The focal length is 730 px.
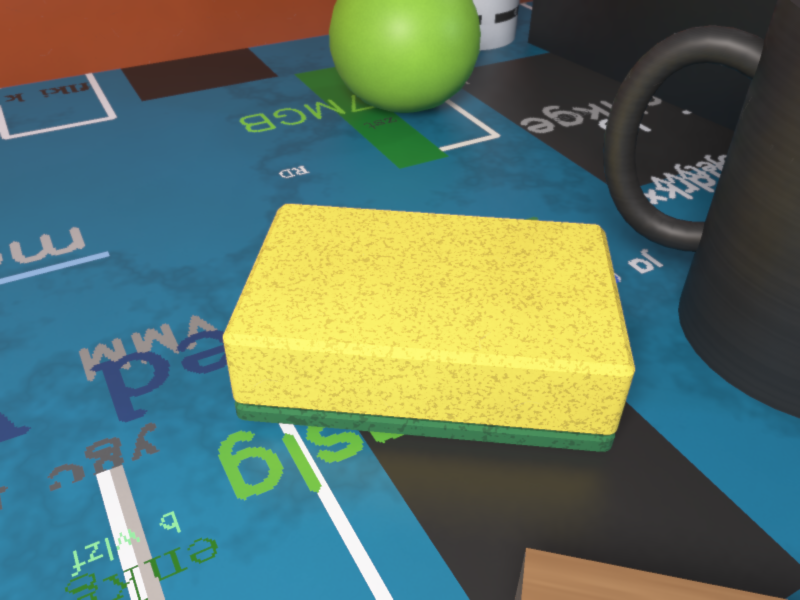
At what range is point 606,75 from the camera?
0.408 meters

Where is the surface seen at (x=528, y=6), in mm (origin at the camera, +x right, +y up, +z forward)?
(89, 204, 507)

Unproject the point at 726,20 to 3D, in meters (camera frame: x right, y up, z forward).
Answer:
(0.152, 0.130, 0.340)

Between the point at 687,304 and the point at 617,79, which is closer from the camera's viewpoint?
the point at 687,304

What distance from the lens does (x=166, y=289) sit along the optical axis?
25.2cm

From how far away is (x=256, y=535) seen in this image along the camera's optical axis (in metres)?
0.177

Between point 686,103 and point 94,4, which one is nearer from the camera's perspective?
point 686,103

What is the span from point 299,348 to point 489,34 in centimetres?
31.1

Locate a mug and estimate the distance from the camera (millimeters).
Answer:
(746, 210), 199 millimeters

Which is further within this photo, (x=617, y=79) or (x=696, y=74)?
(x=617, y=79)

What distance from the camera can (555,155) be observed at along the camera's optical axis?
0.335 m

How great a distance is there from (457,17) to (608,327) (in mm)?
192

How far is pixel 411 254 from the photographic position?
21.6 centimetres

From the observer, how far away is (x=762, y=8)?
1.065 ft

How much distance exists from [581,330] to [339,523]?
3.10 inches

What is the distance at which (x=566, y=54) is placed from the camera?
42.6 centimetres

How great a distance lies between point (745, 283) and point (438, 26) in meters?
0.183

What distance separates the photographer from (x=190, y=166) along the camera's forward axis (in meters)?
0.320
